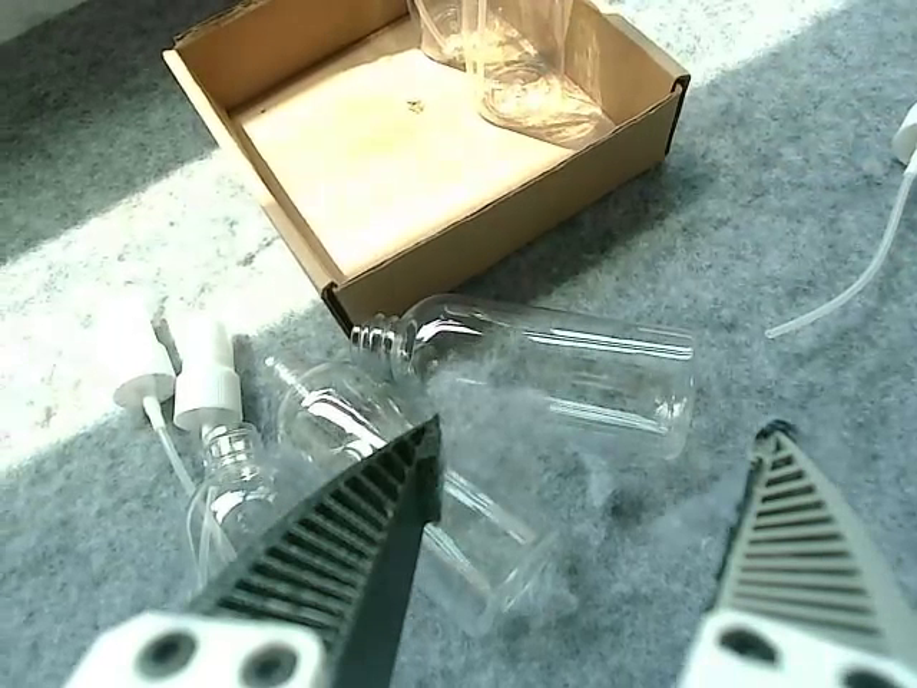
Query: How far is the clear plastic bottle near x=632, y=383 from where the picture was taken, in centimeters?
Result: 22.7 cm
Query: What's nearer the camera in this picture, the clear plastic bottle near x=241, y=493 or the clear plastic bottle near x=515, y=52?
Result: the clear plastic bottle near x=241, y=493
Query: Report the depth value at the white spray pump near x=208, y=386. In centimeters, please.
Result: 22.7 cm
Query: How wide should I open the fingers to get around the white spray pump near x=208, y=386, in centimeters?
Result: 2.0 cm
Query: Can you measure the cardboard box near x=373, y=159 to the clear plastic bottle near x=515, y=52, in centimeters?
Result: 8.4 cm
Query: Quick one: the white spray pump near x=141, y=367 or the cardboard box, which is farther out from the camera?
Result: the cardboard box
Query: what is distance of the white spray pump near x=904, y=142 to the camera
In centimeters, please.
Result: 24.6 cm
